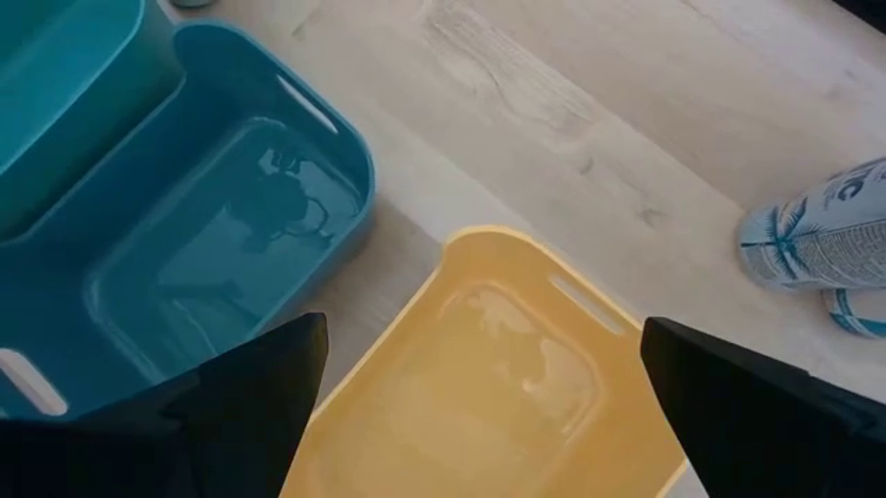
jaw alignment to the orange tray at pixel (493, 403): Right 2 centimetres; down 12 centimetres
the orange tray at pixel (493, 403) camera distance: 27 centimetres
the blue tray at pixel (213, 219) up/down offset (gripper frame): Down 3 centimetres
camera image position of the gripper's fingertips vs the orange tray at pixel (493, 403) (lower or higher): Higher
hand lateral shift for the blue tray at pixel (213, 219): Left 16 centimetres
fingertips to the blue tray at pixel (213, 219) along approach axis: 19 centimetres
